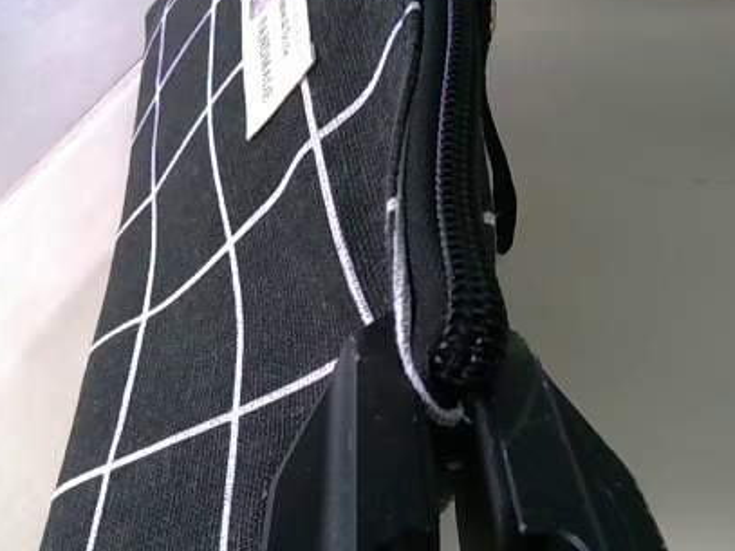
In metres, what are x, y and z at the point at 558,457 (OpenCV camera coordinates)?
(0.018, 0.017, 0.067)

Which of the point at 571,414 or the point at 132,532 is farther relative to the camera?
the point at 132,532

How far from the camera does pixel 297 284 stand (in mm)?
128

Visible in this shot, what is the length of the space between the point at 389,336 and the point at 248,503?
5.1cm

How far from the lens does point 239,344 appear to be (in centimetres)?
13.6

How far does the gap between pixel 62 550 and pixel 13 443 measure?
34 mm

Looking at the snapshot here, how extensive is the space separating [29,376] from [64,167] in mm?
80

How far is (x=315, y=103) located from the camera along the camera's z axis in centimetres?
14.6

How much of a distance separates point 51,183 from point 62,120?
0.033 m

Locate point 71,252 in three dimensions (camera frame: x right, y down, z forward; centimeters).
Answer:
(-8.5, -0.7, 20.6)

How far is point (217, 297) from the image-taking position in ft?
0.495

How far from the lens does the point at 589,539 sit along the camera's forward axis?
0.198 ft

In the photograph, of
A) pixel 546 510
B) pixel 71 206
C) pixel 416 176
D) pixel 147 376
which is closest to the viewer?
pixel 546 510

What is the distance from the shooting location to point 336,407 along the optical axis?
0.072m

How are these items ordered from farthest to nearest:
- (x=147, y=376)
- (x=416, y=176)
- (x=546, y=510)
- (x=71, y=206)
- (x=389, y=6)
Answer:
(x=71, y=206)
(x=147, y=376)
(x=389, y=6)
(x=416, y=176)
(x=546, y=510)

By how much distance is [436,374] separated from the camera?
0.074 metres

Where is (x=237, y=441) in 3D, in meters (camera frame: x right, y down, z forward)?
(-0.023, 0.029, 0.124)

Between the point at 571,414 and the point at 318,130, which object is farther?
the point at 318,130

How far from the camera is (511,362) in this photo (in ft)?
0.253

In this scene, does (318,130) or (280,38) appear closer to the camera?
(318,130)

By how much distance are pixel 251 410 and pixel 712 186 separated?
13.6 centimetres

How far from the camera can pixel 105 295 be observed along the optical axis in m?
0.194

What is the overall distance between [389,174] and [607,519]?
6.1cm
